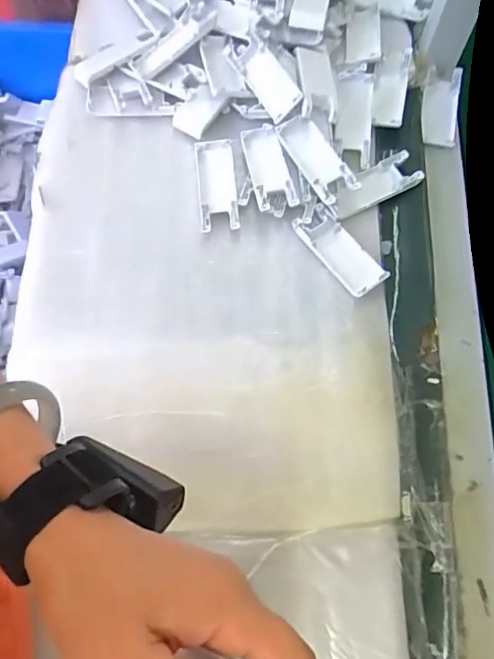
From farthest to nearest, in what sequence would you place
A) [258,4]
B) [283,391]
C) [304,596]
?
[258,4] > [283,391] > [304,596]

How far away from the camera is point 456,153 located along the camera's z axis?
57.6 cm

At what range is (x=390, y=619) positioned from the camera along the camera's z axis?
0.411 metres

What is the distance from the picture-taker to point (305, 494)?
0.445 metres

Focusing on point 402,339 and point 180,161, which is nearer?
point 402,339

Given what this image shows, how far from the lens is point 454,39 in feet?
1.878

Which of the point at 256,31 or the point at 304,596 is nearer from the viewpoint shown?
the point at 304,596

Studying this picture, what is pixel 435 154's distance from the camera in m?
0.567

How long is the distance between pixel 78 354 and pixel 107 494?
0.826ft

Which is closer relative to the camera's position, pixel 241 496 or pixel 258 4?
pixel 241 496

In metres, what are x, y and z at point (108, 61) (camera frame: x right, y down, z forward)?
(-0.154, -0.299, 0.573)

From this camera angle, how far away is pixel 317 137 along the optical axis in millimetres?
538

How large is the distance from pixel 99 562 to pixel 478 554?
0.351m

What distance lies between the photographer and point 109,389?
458 mm

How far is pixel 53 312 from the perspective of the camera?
0.488 m

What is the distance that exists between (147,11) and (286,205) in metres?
0.312

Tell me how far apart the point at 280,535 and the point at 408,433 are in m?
0.145

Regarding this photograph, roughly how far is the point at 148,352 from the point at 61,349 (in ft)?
0.259

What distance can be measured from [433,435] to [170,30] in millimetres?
520

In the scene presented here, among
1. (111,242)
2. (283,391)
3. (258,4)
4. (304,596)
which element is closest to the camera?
(304,596)

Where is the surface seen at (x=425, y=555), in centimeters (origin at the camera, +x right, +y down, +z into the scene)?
(15.0, 19.0, 43.2)

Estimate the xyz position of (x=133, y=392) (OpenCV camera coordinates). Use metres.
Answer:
(-0.102, 0.056, 0.460)

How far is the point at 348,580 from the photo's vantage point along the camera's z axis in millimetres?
422
